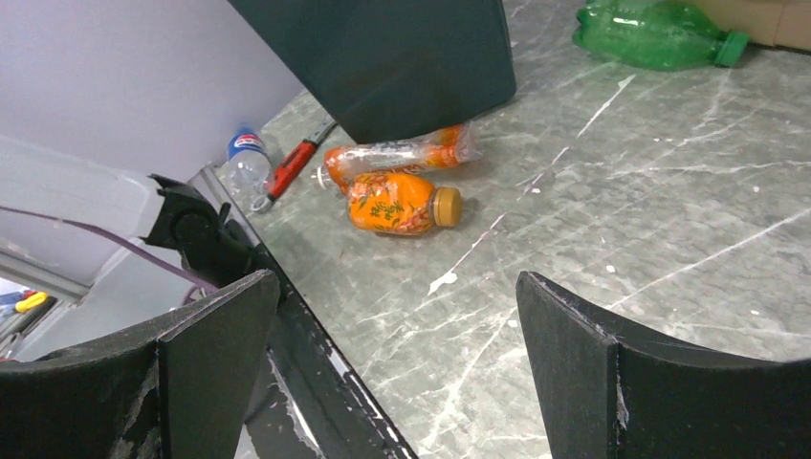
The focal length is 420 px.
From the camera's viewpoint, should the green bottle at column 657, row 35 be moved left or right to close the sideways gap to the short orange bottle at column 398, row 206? Left
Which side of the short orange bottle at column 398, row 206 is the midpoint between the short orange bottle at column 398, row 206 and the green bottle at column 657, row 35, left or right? Right
